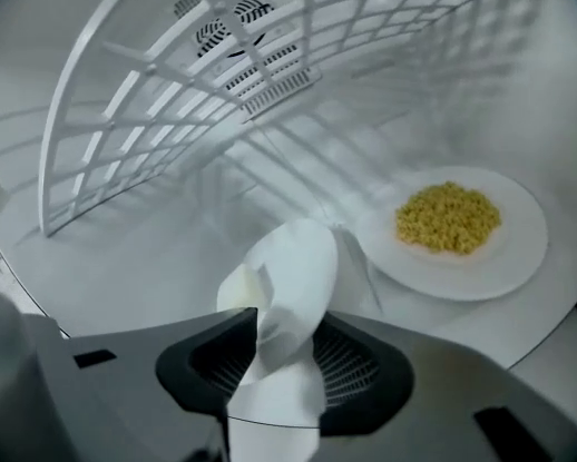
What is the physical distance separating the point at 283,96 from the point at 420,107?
160mm

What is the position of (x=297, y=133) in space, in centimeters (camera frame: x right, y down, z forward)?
(1.1, -11.0, 17.2)

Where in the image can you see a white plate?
(290, 267)

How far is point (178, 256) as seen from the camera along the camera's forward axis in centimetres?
17.5

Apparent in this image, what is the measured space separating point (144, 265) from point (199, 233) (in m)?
0.094

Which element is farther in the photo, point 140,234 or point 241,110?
point 241,110

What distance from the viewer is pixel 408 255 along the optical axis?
0.338 ft

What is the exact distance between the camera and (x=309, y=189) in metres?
0.206

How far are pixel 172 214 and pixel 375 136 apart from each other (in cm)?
26.3

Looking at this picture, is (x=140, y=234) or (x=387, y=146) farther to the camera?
(x=387, y=146)

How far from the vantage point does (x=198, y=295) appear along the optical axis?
0.179 metres

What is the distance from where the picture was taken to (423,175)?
16.2cm

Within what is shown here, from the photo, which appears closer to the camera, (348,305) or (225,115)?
(348,305)

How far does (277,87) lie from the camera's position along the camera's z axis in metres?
0.146

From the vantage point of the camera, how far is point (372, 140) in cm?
16.9

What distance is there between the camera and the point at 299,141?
0.582 ft

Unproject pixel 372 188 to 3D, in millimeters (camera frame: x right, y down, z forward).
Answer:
(106, -53, 197)

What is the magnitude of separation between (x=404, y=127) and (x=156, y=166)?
28.4 centimetres
